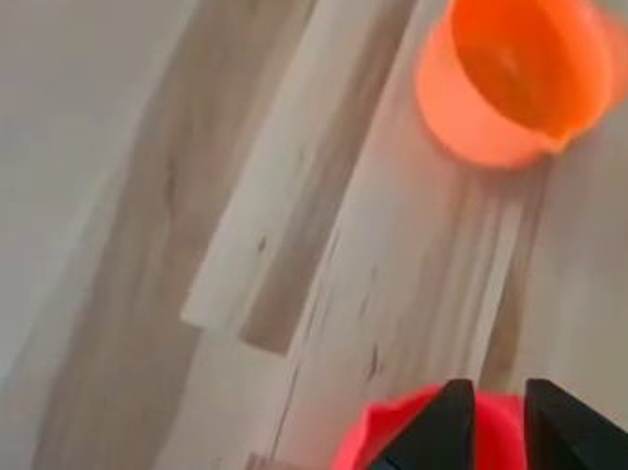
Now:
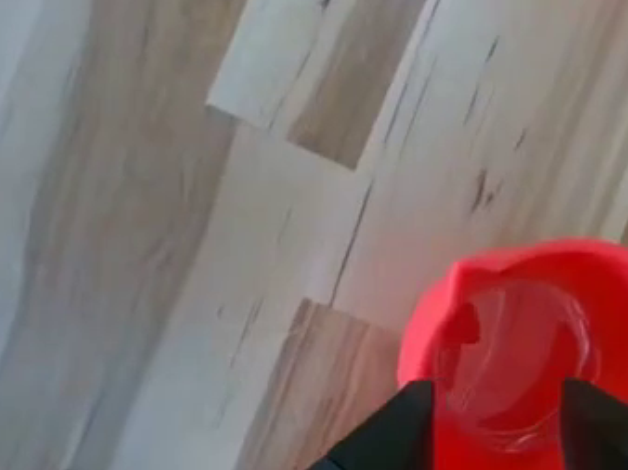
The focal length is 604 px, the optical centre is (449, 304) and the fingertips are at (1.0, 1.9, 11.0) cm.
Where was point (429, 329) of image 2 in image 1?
[348, 463]
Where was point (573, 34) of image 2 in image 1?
[425, 257]
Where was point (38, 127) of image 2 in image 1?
[54, 345]
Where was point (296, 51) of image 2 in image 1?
[242, 280]
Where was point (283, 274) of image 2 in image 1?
[237, 436]
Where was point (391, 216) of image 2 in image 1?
[313, 387]
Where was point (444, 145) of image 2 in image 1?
[347, 335]
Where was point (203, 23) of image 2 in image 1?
[178, 265]
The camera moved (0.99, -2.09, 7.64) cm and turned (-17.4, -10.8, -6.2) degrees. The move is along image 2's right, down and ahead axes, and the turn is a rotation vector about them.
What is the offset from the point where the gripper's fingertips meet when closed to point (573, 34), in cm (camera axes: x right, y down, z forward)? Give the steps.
Match in image 1: (425, 257)
Lens distortion: small
With the camera's turn undone = (425, 257) rotated by (17.4, 10.8, 6.2) degrees = (559, 64)
Disparity in y = 64 - 34 = 30 px
Pixels from centre = 64 - 304 = -240 px
Depth = (focal length * move down - pixels from centre * move ahead) / disparity = (604 * (-2.09) - (-240) * 7.64) / 30 = (-1262.36 - (-1833.6)) / 30 = 571.24 / 30 = 19.0 cm
Right of the camera = (x - centre x) * depth / focal length = (573 - 449) * 19.0 / 604 = 3.9 cm
Down from the camera = (y - centre y) * depth / focal length = (34 - 304) * 19.0 / 604 = -8.5 cm
From the fingertips = (right, down, depth) - fingertips = (3.9, -8.5, 19.0) - (1.0, 1.9, 11.0) = (2.9, -10.4, 8.0) cm
Between the fingers? no
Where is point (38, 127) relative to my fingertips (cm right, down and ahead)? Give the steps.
Match in image 1: (54, 345)
Lens distortion: small
With the camera's turn undone = (54, 345) rotated by (17.4, 10.8, 6.2) degrees = (198, 129)
Disparity in x = 198 - 38 = 160 px
Pixels from centre = 198 - 449 = -251 px
Depth = (focal length * move right - pixels from centre * move ahead) / disparity = (604 * 0.99 - (-251) * 7.64) / 160 = (597.96 - (-1917.64)) / 160 = 2515.6 / 160 = 15.7 cm
Right of the camera ~ -10.8 cm
Down from the camera ~ -4.7 cm
From the fingertips = (right, down, depth) - fingertips = (-10.8, -4.7, 15.7) - (1.0, 1.9, 11.0) = (-11.8, -6.6, 4.7) cm
Between the fingers? no
